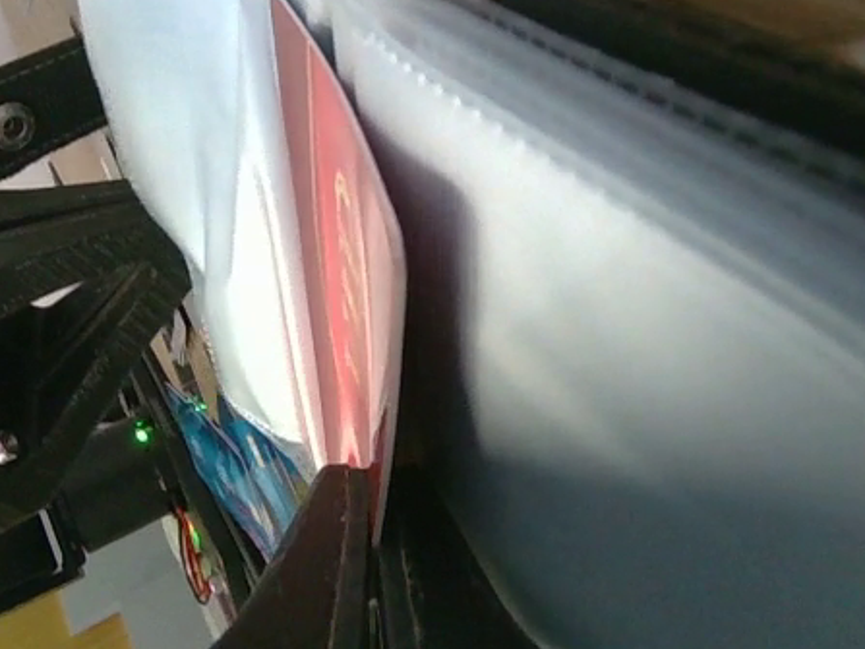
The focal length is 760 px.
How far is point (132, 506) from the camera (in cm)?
42.2
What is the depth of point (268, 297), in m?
0.13
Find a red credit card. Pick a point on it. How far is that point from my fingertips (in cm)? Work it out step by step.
Where the fingertips would meet: pixel (372, 507), depth ≈ 9.5 cm
Red credit card: pixel (349, 225), depth ≈ 8.4 cm
Forward = object depth - fingertip depth = 8.4 - 9.5 = -1.1 cm
Right of the fingertips ≈ -0.3 cm
Down from the fingertips ≈ -3.5 cm
Distance = sqrt(forward^2 + right^2 + down^2) = sqrt((-1.1)^2 + (-0.3)^2 + (-3.5)^2) = 3.7 cm
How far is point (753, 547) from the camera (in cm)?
5.3
